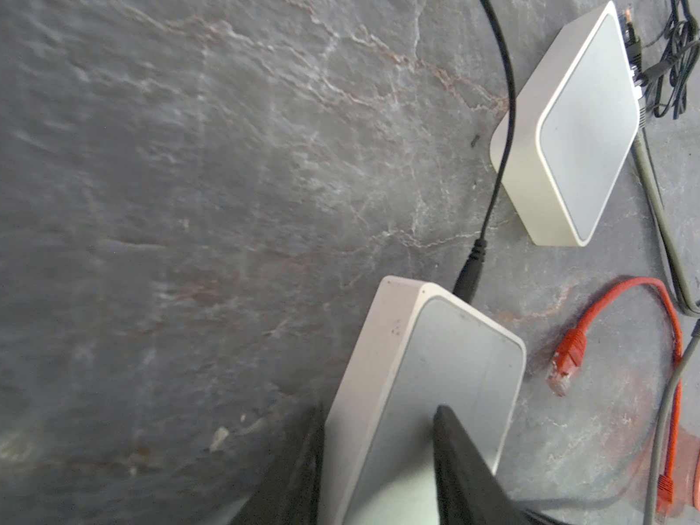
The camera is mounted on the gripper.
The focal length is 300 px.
The approach depth from the fingertips to the white switch located at (446, 345) is about 0.8 cm.
Along its own axes, the gripper should go toward the white switch located at (446, 345) by 2.4 cm to the right and 2.5 cm up.
